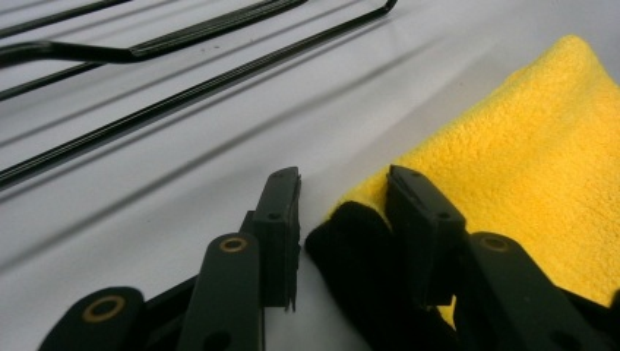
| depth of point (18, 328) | 88 millimeters |
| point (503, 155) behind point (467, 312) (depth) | 42 millimeters |
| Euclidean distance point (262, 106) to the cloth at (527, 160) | 97 millimeters |
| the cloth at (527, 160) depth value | 105 millimeters |
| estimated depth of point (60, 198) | 102 millimeters |
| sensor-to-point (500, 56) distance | 165 millimeters |
